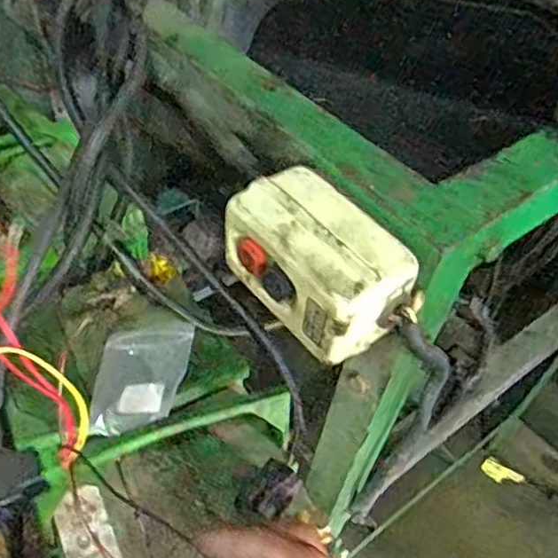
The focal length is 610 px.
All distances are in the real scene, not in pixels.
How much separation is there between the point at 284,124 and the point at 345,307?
0.445ft

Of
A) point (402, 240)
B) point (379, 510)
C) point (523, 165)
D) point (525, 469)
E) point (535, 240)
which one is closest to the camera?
point (402, 240)

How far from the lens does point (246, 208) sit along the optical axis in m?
0.339

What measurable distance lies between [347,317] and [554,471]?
0.983 meters

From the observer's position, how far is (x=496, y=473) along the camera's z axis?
113.2 centimetres

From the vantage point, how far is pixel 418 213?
13.10 inches

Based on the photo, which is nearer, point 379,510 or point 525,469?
point 379,510

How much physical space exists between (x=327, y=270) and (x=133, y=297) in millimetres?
218

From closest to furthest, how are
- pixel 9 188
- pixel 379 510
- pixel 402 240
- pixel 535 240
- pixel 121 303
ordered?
pixel 402 240, pixel 121 303, pixel 9 188, pixel 535 240, pixel 379 510

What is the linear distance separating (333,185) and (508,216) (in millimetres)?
97

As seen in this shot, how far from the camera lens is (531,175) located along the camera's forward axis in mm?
360

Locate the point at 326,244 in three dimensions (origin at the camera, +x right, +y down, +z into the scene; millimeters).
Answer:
(25, -18, 323)

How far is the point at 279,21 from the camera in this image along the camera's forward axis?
674 millimetres

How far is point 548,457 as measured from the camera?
3.687 feet

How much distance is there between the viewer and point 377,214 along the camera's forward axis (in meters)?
0.335

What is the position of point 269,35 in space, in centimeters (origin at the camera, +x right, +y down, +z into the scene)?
(-1.2, -26.1, 67.9)

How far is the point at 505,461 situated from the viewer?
3.738 ft

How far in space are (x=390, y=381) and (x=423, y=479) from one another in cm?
64.1

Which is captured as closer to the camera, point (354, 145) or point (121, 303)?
point (354, 145)

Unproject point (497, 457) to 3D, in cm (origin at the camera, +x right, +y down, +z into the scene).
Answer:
(40.5, 33.2, 114.7)

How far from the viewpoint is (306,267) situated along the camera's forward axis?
314 millimetres

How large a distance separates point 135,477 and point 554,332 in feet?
2.076

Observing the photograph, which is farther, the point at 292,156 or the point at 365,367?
the point at 365,367
